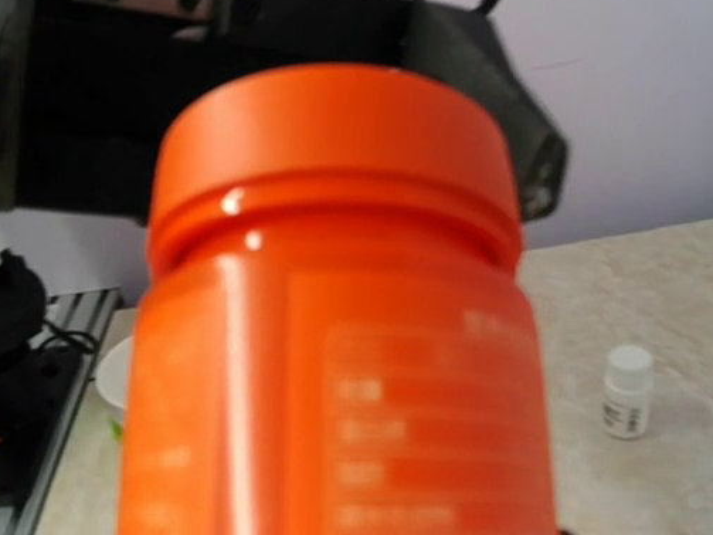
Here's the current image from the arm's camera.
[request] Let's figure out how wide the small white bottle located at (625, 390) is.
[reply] 1.3 inches
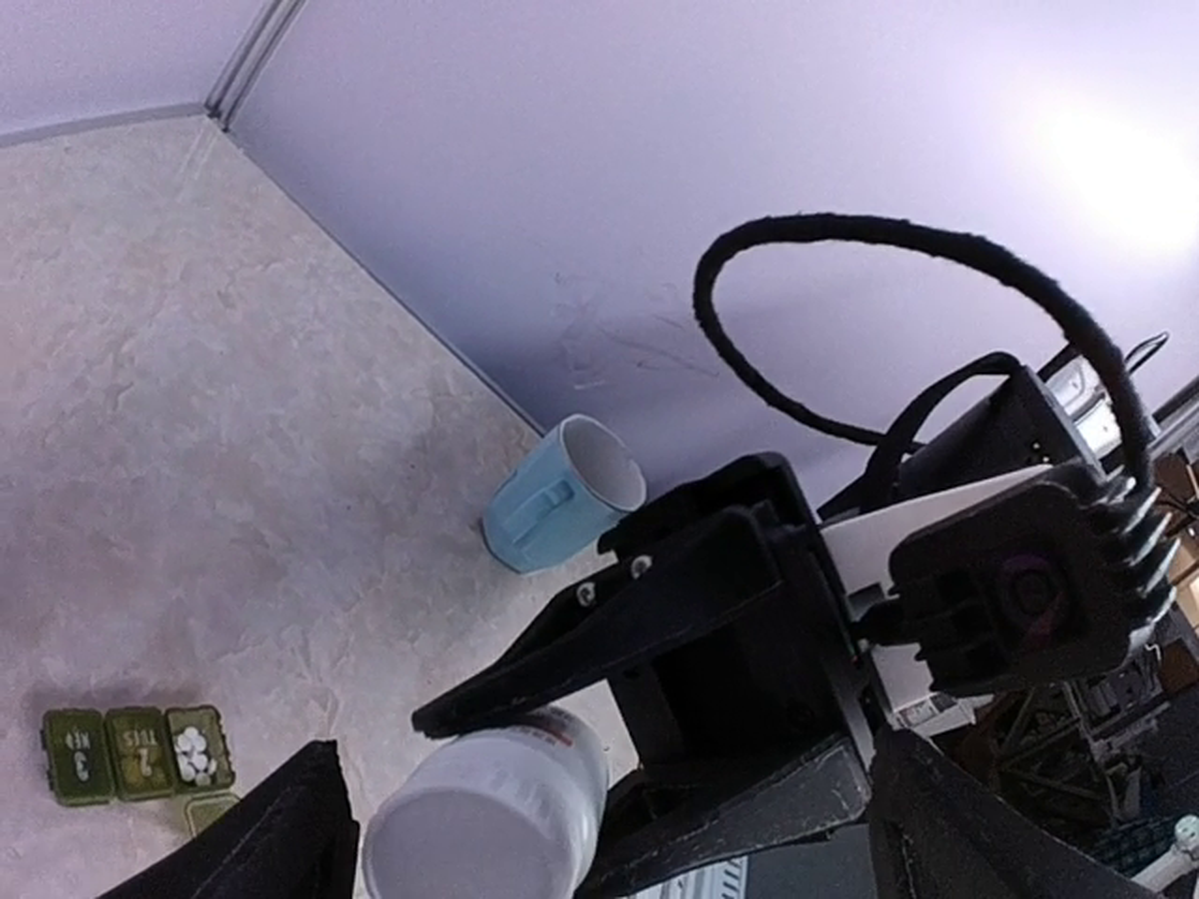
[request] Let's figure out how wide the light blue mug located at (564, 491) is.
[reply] 3.0 inches
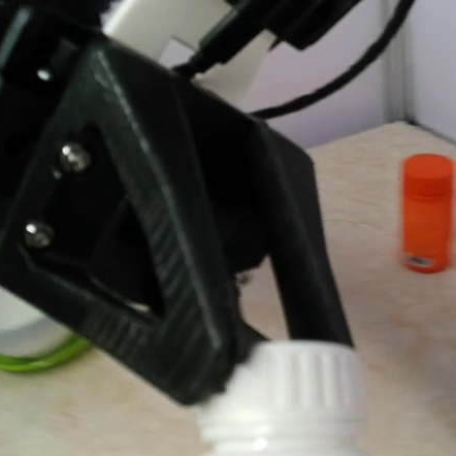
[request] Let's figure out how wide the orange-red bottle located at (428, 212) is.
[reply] 1.9 inches
